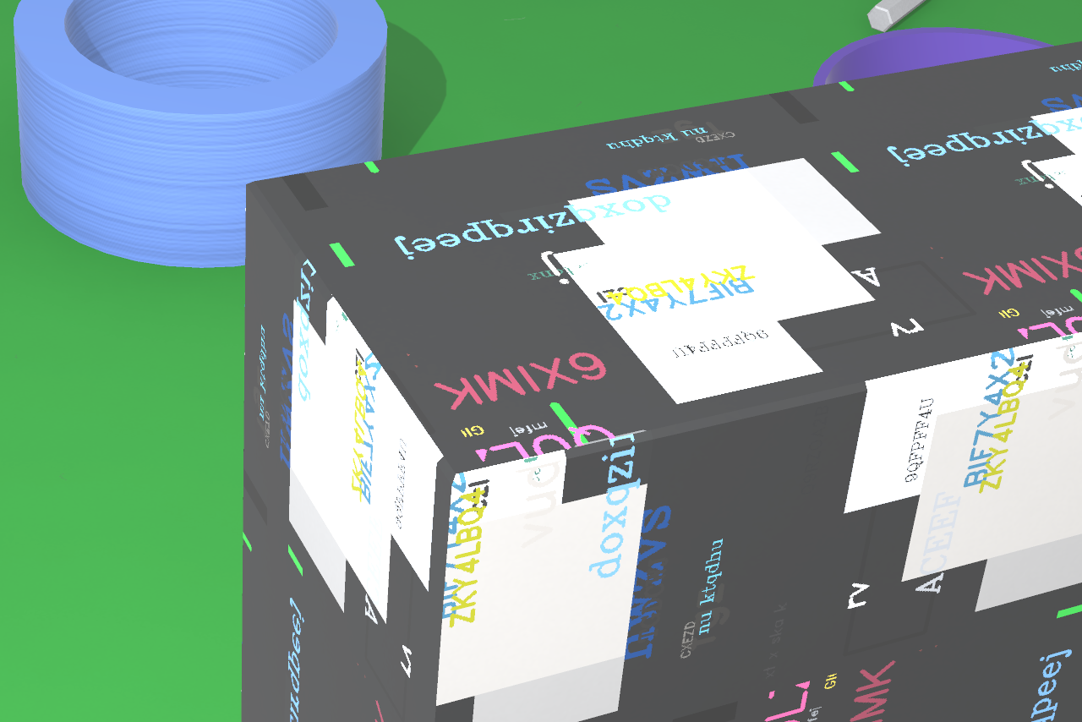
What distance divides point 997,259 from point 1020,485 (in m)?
0.029

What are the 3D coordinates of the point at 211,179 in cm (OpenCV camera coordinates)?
(-8.8, -4.8, 64.6)

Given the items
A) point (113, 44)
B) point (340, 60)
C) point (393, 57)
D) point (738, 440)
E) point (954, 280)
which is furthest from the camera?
point (393, 57)

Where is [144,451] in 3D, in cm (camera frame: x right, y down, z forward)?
(-9.7, 2.2, 59.3)

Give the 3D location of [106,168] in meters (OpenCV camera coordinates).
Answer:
(-0.117, -0.052, 0.648)

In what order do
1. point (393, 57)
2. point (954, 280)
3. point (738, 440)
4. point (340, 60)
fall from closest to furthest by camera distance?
point (738, 440) → point (954, 280) → point (340, 60) → point (393, 57)

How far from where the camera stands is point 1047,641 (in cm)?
33.5

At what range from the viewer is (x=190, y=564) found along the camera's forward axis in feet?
1.837

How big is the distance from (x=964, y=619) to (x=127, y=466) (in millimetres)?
308

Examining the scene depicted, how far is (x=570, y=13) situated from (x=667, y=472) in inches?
21.10

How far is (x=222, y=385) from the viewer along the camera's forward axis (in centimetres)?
61.8

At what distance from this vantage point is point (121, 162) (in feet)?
2.116

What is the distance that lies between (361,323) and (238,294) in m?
0.366

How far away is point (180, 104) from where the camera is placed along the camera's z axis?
63.7 centimetres

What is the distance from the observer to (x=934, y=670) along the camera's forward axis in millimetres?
327

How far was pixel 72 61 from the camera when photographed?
0.652 metres

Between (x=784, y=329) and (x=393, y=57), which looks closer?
(x=784, y=329)

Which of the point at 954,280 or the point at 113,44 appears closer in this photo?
the point at 954,280

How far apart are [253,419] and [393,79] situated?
433mm

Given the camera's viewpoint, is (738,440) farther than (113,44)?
No

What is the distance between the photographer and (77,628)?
0.539m

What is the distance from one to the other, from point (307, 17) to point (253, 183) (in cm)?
39.7

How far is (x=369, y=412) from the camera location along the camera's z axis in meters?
0.289
